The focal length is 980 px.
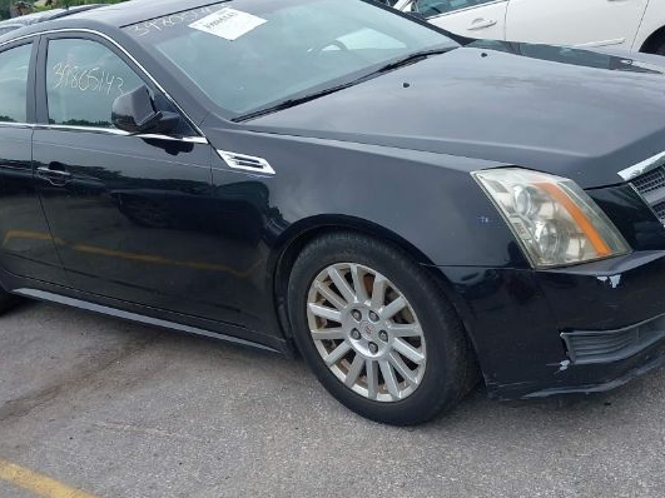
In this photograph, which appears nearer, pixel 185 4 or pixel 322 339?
pixel 322 339

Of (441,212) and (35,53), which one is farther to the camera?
(35,53)

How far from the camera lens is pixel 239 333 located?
13.3 feet

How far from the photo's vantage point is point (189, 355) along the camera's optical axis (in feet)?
15.5

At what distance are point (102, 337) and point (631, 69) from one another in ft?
9.85

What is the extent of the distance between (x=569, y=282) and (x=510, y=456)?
0.66 metres

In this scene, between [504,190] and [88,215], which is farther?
[88,215]

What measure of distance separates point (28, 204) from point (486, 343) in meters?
2.62

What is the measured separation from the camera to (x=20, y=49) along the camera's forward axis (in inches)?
198

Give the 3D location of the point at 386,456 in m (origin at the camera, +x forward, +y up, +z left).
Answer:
(3.48, -0.73, -0.19)

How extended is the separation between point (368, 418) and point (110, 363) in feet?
5.51

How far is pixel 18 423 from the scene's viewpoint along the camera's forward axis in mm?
4379

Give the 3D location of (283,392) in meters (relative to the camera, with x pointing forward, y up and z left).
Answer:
(4.11, -0.60, 0.20)

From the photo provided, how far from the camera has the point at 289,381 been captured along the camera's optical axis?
166 inches

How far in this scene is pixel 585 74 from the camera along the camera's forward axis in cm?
394

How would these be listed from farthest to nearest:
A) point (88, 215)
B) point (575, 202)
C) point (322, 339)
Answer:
point (88, 215) > point (322, 339) > point (575, 202)

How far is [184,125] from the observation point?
13.1 feet

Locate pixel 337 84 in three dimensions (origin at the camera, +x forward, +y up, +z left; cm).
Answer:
(421, 71, -2)

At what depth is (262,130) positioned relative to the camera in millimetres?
3823

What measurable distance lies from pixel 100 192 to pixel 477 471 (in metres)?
2.11

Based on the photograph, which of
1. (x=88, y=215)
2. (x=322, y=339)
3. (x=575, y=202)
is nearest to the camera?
(x=575, y=202)

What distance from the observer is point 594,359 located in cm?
316

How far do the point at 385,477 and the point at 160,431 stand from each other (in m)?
1.11
